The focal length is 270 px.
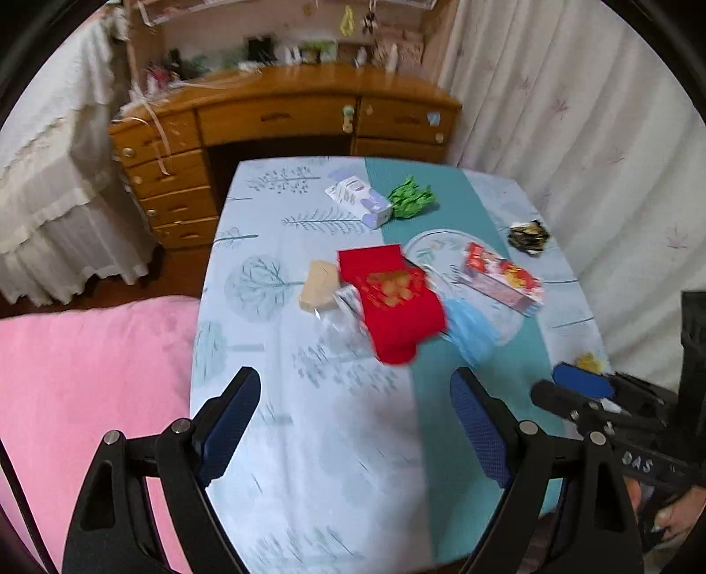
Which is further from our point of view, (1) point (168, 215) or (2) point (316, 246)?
(1) point (168, 215)

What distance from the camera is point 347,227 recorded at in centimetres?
38.7

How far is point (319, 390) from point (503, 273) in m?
0.281

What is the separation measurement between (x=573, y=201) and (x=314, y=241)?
21.30 inches

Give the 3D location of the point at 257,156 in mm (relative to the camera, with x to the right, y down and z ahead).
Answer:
(-309, -465, 767)

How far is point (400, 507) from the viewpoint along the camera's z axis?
0.691 feet

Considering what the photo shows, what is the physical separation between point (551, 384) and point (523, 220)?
1.502 feet

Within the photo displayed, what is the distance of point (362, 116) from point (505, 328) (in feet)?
2.350

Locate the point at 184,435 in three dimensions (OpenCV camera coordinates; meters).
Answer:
(-0.053, 0.044, 0.067)

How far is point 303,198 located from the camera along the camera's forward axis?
1.348ft

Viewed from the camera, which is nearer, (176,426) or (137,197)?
(176,426)

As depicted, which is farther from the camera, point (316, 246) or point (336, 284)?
point (316, 246)

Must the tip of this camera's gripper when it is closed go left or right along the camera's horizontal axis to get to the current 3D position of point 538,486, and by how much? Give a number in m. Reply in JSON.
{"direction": "right", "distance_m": 0.050}

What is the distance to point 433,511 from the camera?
209 millimetres

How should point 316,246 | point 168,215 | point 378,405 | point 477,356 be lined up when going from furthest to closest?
point 168,215
point 316,246
point 477,356
point 378,405

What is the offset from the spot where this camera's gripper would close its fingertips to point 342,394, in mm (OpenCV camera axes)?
(-9, 65, 137)

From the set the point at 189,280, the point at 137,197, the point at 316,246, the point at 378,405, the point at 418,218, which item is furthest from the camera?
the point at 189,280

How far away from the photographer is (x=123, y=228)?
0.771 m

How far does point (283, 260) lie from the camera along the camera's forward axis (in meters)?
0.345

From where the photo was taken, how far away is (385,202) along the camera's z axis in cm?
37.6

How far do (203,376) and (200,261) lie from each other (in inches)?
39.05

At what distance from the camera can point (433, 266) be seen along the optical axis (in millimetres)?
369

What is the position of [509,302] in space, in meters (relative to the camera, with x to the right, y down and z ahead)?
(0.226, 0.006, 0.340)

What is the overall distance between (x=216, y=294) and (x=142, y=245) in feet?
3.223

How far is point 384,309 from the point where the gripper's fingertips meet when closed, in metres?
0.153

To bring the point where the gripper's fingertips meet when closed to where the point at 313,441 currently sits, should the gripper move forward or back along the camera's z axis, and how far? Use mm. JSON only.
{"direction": "forward", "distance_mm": 109}

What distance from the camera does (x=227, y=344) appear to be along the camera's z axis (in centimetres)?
27.9
